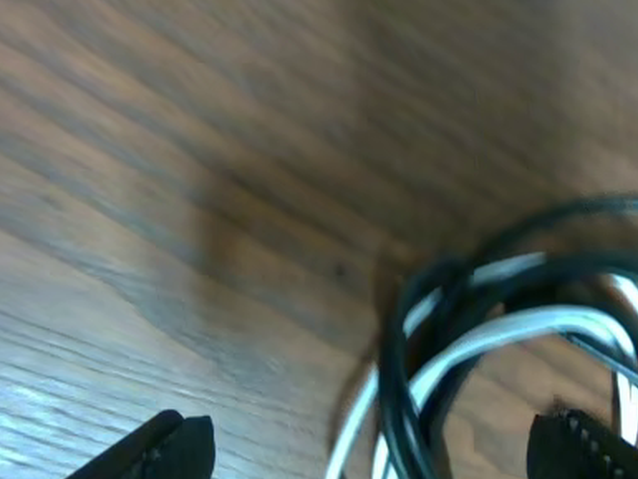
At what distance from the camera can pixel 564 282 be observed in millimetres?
160

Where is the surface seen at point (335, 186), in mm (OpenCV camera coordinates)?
(5, -15, 150)

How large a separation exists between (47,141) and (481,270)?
120 millimetres

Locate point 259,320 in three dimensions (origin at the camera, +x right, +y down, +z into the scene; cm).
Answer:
(-1.6, 2.2, 14.7)

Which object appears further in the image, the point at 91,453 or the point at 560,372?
the point at 560,372

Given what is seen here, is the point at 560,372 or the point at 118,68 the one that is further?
the point at 560,372

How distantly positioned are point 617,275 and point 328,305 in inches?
3.63

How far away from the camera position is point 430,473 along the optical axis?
0.471ft

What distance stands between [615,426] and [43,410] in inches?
6.64

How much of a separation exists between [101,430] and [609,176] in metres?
0.164

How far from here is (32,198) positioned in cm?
13.8

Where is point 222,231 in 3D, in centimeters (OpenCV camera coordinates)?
(-2.5, -0.2, 14.5)

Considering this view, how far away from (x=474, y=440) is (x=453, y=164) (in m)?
0.083

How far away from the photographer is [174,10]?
14.2cm

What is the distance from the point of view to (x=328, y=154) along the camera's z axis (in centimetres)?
14.9

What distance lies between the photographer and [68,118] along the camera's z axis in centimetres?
13.9

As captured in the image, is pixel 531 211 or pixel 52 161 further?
pixel 531 211

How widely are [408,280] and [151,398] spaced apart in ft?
0.249

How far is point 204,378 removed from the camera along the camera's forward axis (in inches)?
5.71

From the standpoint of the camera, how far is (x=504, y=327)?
150mm

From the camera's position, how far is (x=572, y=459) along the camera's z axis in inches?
3.14
